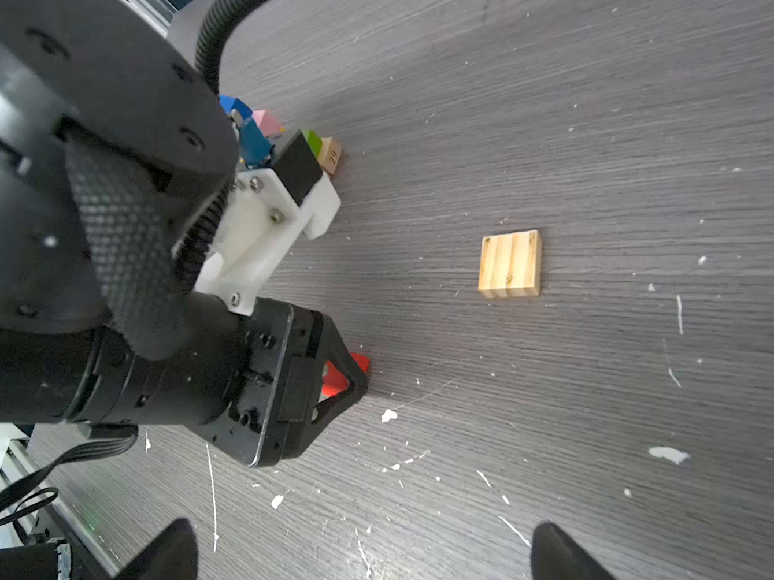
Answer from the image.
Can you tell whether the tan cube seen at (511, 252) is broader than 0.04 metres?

no

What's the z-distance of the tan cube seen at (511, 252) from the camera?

0.203 metres

